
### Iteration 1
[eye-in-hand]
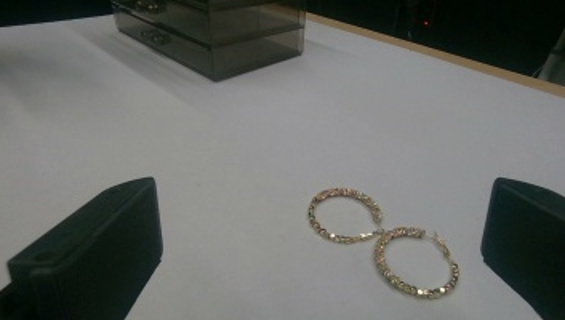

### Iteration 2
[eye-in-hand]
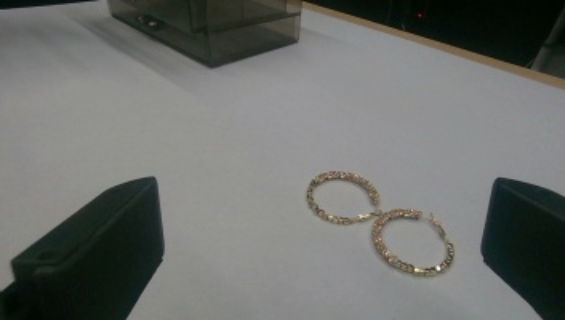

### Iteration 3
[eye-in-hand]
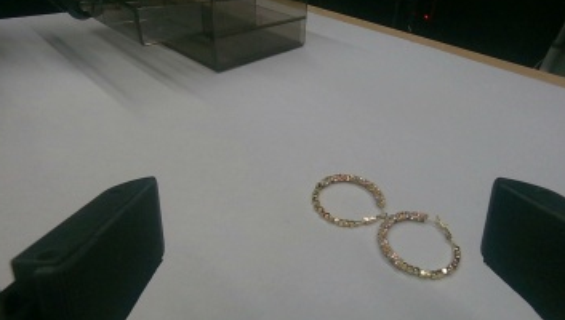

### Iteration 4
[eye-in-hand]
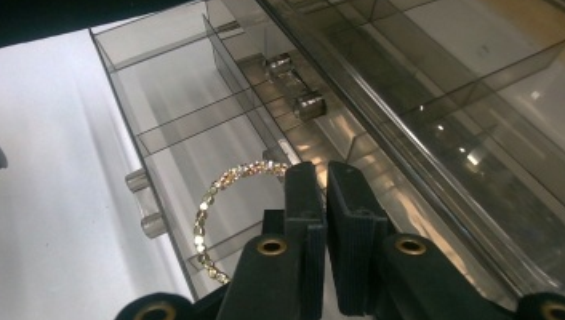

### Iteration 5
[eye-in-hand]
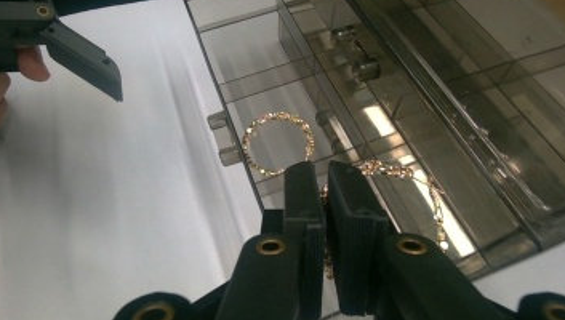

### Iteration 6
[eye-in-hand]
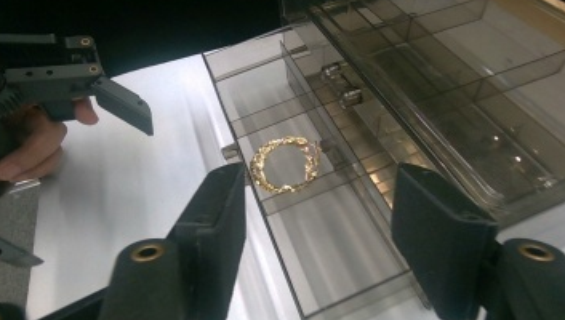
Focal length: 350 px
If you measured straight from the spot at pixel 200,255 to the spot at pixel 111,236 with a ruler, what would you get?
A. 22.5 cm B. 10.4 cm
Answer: A.
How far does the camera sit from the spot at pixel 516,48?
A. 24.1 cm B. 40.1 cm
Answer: A.
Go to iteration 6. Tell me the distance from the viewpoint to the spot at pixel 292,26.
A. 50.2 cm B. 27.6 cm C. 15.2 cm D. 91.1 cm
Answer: B.
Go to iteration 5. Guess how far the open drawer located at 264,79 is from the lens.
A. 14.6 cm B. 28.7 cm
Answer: B.
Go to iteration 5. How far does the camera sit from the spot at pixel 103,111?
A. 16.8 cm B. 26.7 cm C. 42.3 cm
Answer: B.
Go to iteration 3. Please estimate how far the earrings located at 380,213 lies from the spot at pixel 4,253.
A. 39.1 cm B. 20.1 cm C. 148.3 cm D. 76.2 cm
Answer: B.
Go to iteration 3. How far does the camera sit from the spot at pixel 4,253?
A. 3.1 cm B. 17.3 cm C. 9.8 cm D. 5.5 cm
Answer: B.
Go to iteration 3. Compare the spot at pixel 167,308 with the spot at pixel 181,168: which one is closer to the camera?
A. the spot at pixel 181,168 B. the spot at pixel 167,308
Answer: B.
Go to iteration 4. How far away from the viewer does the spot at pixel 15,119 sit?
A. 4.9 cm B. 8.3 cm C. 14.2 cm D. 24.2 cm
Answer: D.
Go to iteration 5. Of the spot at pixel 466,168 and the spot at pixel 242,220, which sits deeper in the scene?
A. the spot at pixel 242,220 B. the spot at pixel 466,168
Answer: A.
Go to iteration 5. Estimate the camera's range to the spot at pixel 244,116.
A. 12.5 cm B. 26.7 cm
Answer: B.
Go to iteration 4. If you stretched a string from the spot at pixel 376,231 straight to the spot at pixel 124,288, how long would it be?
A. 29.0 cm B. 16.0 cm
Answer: B.
